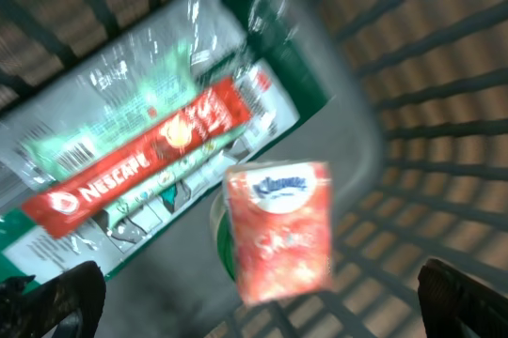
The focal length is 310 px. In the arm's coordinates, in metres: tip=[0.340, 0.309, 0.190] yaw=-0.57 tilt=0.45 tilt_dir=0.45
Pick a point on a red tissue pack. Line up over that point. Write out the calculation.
Red tissue pack: at (279, 230)
Spot straight below the gripper: (230, 226)
Offset right in the picture ~ 0.025 m
Offset up in the picture ~ -0.003 m
Picture right, in the arm's axes = (cos(yaw), sin(yaw)) = (cos(-0.57), sin(-0.57)) = (0.842, -0.540)
Picture up, in the arm's axes = (-sin(yaw), cos(yaw)) = (0.540, 0.842)
Move = offset right * picture right + offset up * picture up = 0.025 * (0.842, -0.540) + (-0.003) * (0.540, 0.842) = (0.019, -0.016) m
Goal = tip + move = (0.340, 0.309) + (0.019, -0.016) = (0.359, 0.293) m
Distance to move = sqrt(0.019**2 + (-0.016)**2) = 0.025 m
Lined up to begin with (within 0.02 m)? 0.025 >= 0.02, so no
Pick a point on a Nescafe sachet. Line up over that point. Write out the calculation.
Nescafe sachet: at (140, 169)
Spot straight below the gripper: (230, 226)
Offset right in the picture ~ -0.051 m
Offset up in the picture ~ 0.026 m
Picture right, in the arm's axes = (cos(yaw), sin(yaw)) = (cos(-0.57), sin(-0.57)) = (0.842, -0.540)
Picture up, in the arm's axes = (-sin(yaw), cos(yaw)) = (0.540, 0.842)
Move = offset right * picture right + offset up * picture up = -0.051 * (0.842, -0.540) + 0.026 * (0.540, 0.842) = (-0.029, 0.049) m
Goal = tip + move = (0.340, 0.309) + (-0.029, 0.049) = (0.311, 0.358) m
Distance to move = sqrt((-0.029)**2 + 0.049**2) = 0.057 m
Lined up to begin with (within 0.02 m)? 0.057 >= 0.02, so no
